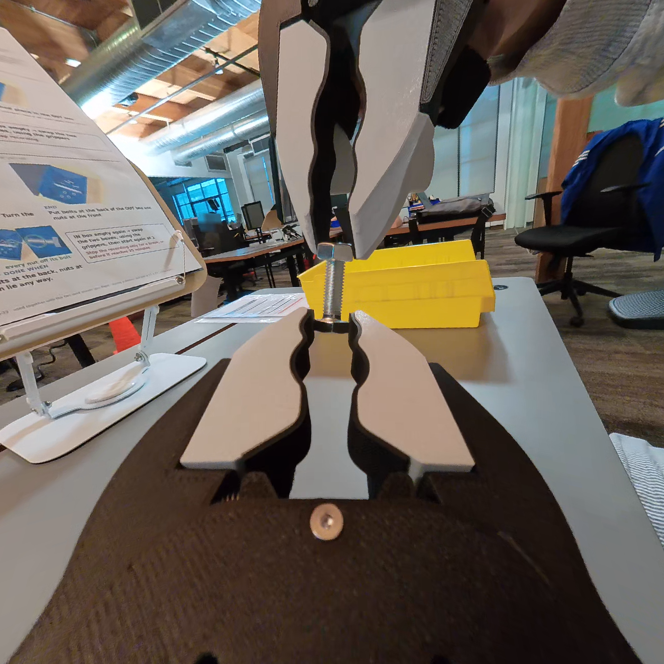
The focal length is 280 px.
The spot at <292, 398> vs the spot at <634, 476>: is the first one farther from the camera? (Y/N)
=> N.
From this vantage point, how far off is the spot at <507, 410>?
=> Looks like 25.5 centimeters.
Would the spot at <36, 295> be farther from the viewpoint than the spot at <2, 117>? (Y/N)
=> N.
Compare the spot at <639, 387> with the spot at <589, 156>: which one is closer to the camera?
=> The spot at <639, 387> is the nearer one.
Estimate the true distance between the spot at <292, 398> and the spot at <639, 387>.
=> Roughly 181.5 centimeters.
